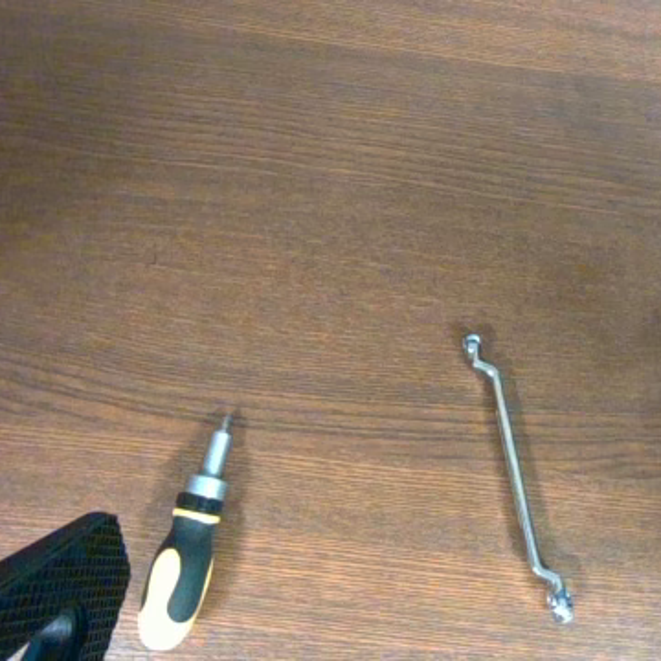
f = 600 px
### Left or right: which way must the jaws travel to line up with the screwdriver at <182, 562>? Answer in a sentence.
In this image, the screwdriver at <182, 562> sits on the gripper's left.

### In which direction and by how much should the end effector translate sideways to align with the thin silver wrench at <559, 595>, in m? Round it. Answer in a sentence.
Relative to the jaws, the side-to-side position of the thin silver wrench at <559, 595> is 0.08 m right.

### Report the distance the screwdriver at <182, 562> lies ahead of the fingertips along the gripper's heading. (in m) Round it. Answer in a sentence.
Looking down the gripper's axis, the fingertips are behind the screwdriver at <182, 562> by 0.14 m.

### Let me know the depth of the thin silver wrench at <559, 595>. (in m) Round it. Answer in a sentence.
The distance between the camera and the thin silver wrench at <559, 595> comes out to 0.32 m.

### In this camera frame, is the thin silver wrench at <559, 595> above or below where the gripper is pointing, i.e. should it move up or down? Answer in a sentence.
Per the wrist feed, pointing the jaws at the thin silver wrench at <559, 595> needs a move down.

